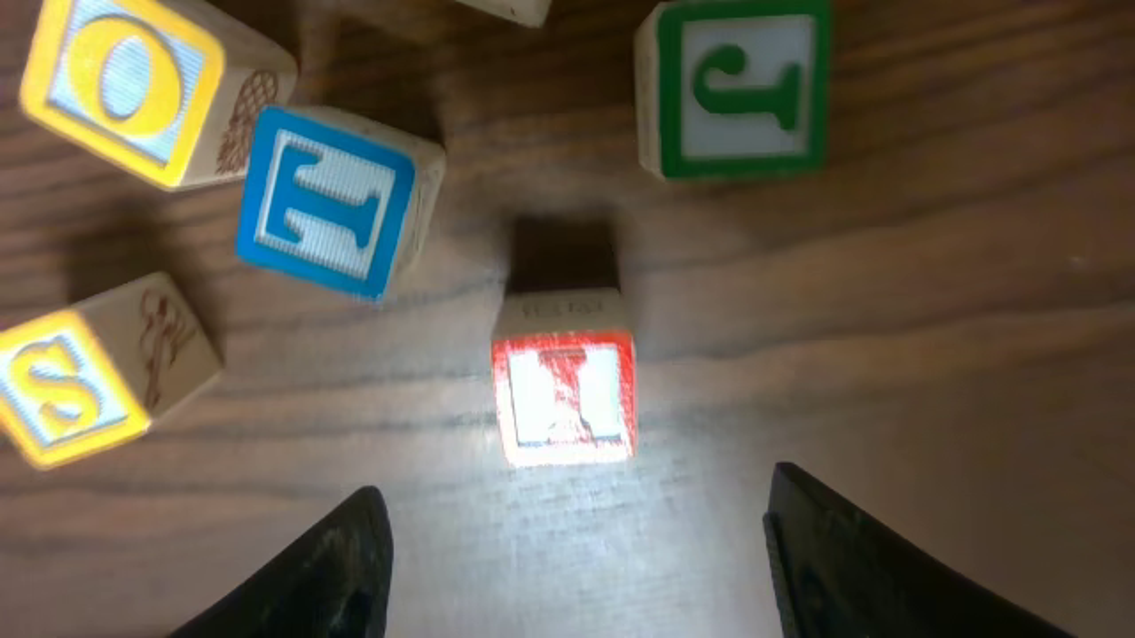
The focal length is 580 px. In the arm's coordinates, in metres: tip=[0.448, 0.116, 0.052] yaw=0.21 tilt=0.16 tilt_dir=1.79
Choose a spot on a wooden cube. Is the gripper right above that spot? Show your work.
Wooden cube: at (561, 335)
Where the gripper would land: (562, 439)
Error right in the picture ≈ -0.001 m
Error up in the picture ≈ 0.024 m
Picture right, in the arm's axes = (cos(yaw), sin(yaw)) = (cos(0.21), sin(0.21)) = (0.978, 0.208)
Picture up, in the arm's axes = (-sin(yaw), cos(yaw)) = (-0.208, 0.978)
Move = error right × picture right + error up × picture up = -0.001 × (0.978, 0.208) + 0.024 × (-0.208, 0.978) = (-0.006, 0.023) m
New position = tip + move = (0.448, 0.116) + (-0.006, 0.023) = (0.442, 0.139) m
Length of the move = √((-0.006)² + 0.023²) = 0.024 m
Lined up (within 0.02 m)? 0.024 ≥ 0.02, so no
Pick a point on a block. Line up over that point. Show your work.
Block: at (112, 360)
Where the gripper would land: (562, 439)
Error right in the picture ≈ -0.095 m
Error up in the picture ≈ 0.017 m
Picture right, in the arm's axes = (cos(yaw), sin(yaw)) = (cos(0.21), sin(0.21)) = (0.978, 0.208)
Picture up, in the arm's axes = (-sin(yaw), cos(yaw)) = (-0.208, 0.978)
Move = error right × picture right + error up × picture up = -0.095 × (0.978, 0.208) + 0.017 × (-0.208, 0.978) = (-0.096, -0.003) m
New position = tip + move = (0.448, 0.116) + (-0.096, -0.003) = (0.352, 0.113) m
Length of the move = √((-0.096)² + (-0.003)²) = 0.096 m
Already lined up (within 0.02 m)? 0.096 ≥ 0.02, so no
